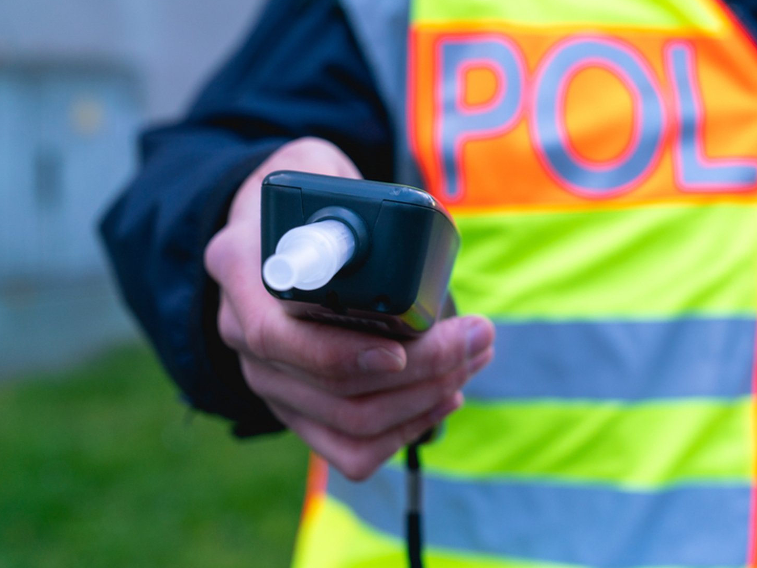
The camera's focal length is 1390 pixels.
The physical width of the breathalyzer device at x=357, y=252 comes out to sixty-eight millimetres.
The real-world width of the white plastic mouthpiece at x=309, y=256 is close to twenty-one millimetres.
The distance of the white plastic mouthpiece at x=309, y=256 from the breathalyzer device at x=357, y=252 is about nineteen millimetres.
